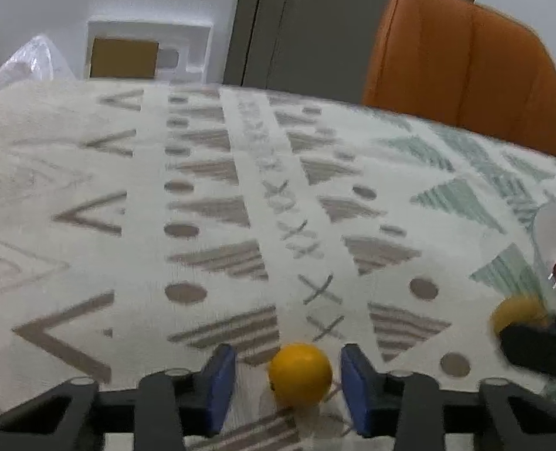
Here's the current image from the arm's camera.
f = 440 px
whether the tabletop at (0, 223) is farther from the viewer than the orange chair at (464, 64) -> no
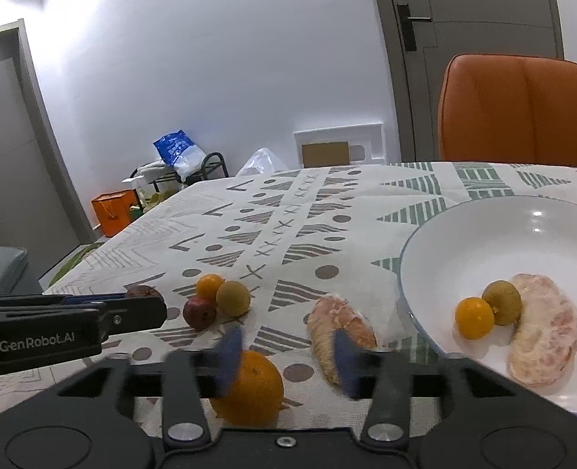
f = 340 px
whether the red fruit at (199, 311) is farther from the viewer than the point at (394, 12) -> no
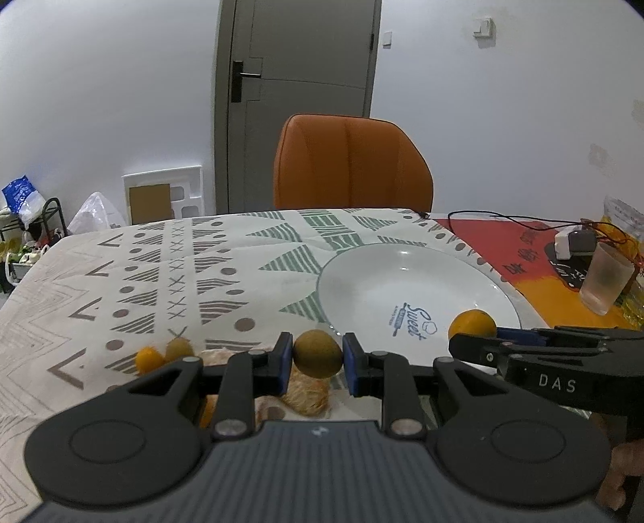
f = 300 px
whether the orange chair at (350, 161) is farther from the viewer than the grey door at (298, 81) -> no
